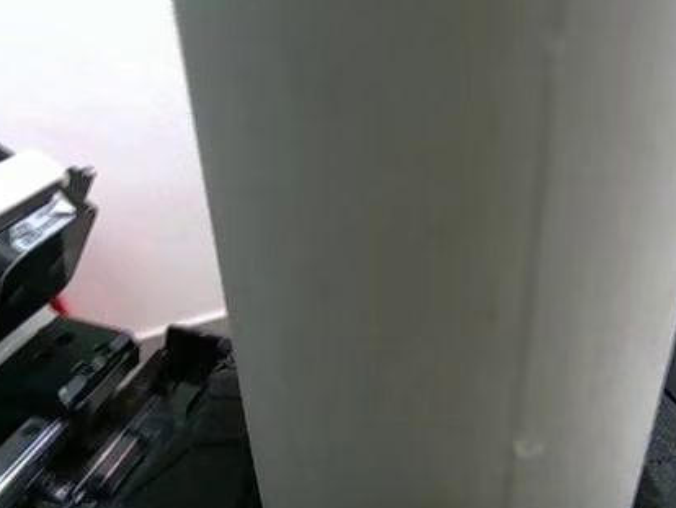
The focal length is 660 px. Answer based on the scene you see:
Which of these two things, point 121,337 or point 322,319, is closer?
point 322,319

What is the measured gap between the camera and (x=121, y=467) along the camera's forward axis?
197mm

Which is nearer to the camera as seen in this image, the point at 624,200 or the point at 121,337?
the point at 624,200

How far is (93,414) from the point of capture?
20.7cm

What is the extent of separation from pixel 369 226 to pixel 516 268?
0.036ft

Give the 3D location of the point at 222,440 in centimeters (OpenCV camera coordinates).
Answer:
(-1.2, 2.0, 6.8)

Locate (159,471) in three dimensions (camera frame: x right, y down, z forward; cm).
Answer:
(-1.8, 2.2, 6.6)

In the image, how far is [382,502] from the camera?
0.175 feet

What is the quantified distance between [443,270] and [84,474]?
181 mm

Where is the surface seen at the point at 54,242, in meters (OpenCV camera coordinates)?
(-0.082, -0.003, 0.190)

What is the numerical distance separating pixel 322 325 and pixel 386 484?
14 millimetres

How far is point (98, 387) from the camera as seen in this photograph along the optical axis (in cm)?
20.7

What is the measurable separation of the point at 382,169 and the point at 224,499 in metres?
0.04

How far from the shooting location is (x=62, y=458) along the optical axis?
0.643 ft

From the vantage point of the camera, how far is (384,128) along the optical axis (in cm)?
4.4

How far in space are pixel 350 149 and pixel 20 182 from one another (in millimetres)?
168

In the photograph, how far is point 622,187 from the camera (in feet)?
0.15

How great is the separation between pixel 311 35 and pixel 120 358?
0.20 meters

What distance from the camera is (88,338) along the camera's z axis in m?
0.22

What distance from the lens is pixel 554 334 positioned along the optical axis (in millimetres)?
49

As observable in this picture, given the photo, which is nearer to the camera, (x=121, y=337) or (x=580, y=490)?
(x=580, y=490)
